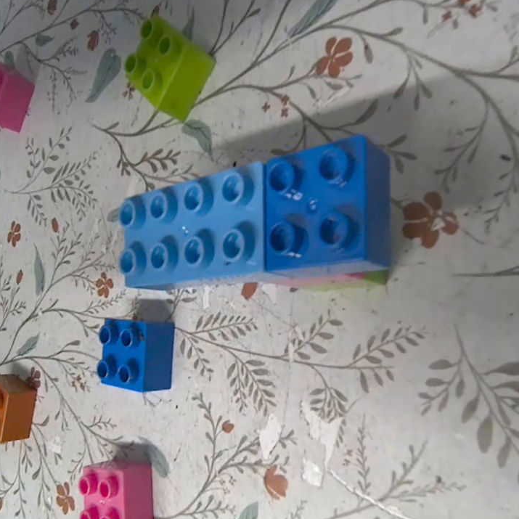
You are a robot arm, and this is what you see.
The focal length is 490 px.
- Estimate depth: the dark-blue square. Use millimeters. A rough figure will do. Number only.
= 135
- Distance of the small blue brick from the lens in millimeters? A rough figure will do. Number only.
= 234
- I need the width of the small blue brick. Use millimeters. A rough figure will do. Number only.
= 36
